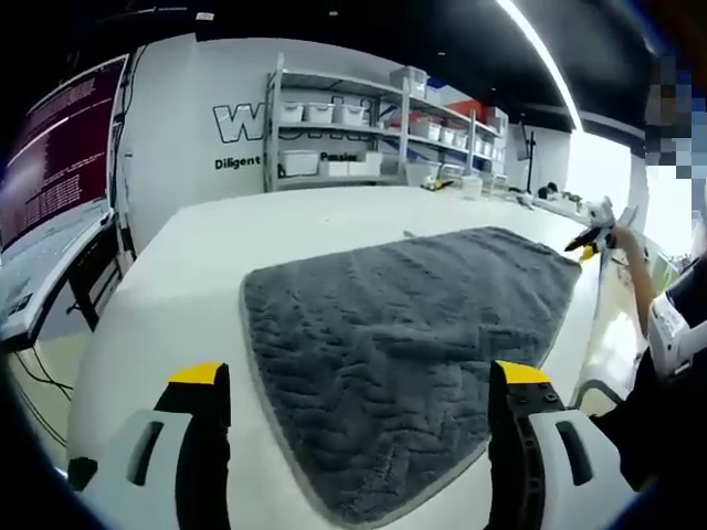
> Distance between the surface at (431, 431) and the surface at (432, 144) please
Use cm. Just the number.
352.2
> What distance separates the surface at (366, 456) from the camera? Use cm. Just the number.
11.0
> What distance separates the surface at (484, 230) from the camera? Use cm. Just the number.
58.2
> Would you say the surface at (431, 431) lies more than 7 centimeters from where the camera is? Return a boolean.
true
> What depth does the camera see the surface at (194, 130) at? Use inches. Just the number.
68.9
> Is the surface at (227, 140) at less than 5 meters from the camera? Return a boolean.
true
